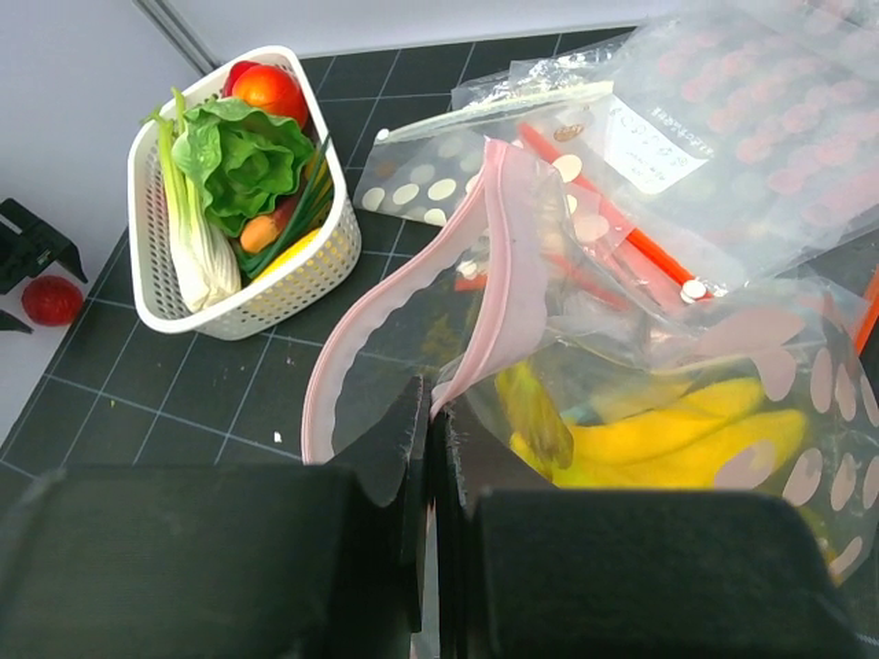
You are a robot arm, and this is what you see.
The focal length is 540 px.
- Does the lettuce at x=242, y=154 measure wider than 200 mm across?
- No
